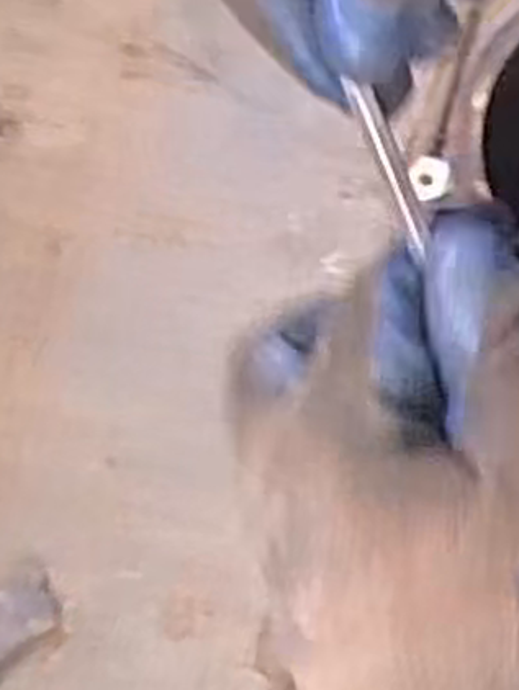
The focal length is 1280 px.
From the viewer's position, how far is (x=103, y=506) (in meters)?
0.55

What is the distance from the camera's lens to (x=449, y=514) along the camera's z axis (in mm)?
249

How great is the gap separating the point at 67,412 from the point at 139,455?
0.04 meters

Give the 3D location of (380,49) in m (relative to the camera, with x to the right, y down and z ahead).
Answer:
(0.025, -0.061, 0.260)

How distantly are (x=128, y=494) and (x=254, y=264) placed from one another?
0.369 feet

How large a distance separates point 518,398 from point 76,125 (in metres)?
0.39

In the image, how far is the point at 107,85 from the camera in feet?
2.00

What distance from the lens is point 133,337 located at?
1.875ft

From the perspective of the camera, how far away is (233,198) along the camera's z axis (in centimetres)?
58.0

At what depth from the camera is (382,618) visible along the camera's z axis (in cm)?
24.9

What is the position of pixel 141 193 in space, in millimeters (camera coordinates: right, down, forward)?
(-54, -70, 591)

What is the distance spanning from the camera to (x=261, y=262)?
0.57 metres

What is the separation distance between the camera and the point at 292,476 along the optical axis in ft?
0.89

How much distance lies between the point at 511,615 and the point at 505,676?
0.01 m

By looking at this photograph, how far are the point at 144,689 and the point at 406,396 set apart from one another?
0.30 meters

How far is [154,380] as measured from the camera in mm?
565

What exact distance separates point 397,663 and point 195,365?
326 millimetres

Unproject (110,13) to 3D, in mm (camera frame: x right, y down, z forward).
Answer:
(-73, -162, 619)
